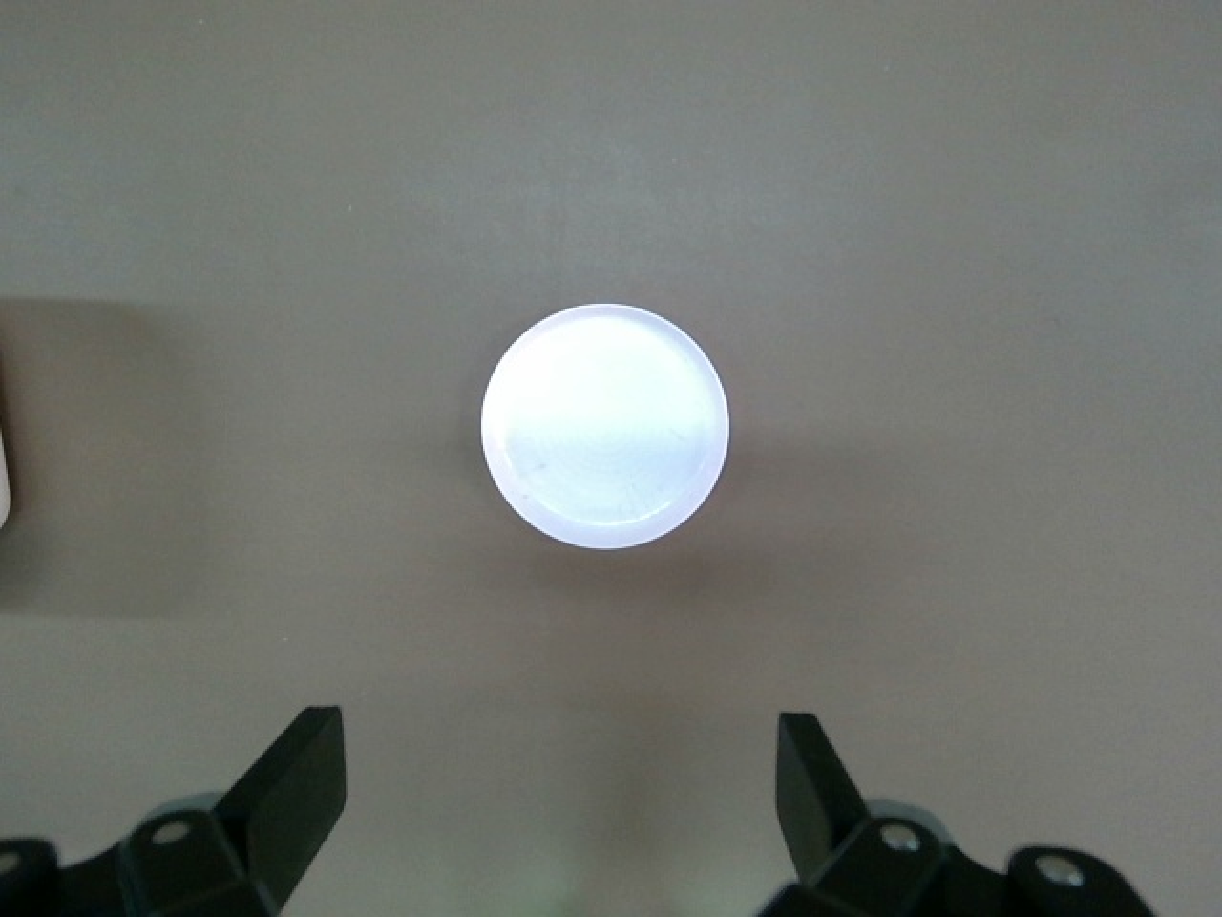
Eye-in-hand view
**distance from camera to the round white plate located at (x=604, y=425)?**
Its depth is about 56 centimeters.

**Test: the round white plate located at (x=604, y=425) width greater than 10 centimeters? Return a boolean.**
true

